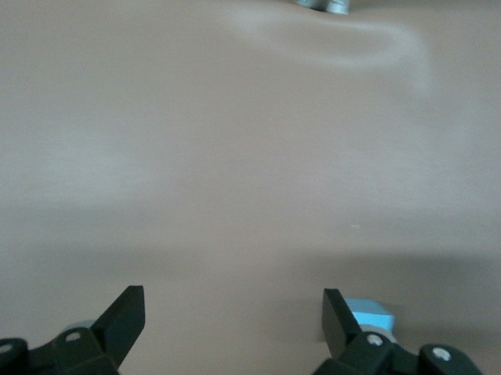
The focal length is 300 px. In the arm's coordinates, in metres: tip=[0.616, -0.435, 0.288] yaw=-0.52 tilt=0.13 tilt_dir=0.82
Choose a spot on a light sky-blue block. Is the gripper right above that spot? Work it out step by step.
Light sky-blue block: pixel (368, 312)
Where the gripper would land: (240, 240)
Error right in the picture: about 0.172 m
Error up in the picture: about -0.096 m
Picture right, in the arm's axes = (cos(yaw), sin(yaw)) = (cos(-0.52), sin(-0.52)) = (0.868, -0.497)
Picture up, in the arm's axes = (-sin(yaw), cos(yaw)) = (0.497, 0.868)
Move = error right * picture right + error up * picture up = 0.172 * (0.868, -0.497) + (-0.096) * (0.497, 0.868) = (0.102, -0.169) m
Target = tip + move = (0.616, -0.435) + (0.102, -0.169) = (0.718, -0.604) m
Length of the move = sqrt(0.102^2 + (-0.169)^2) = 0.197 m
Lined up (within 0.02 m)? 0.197 >= 0.02, so no
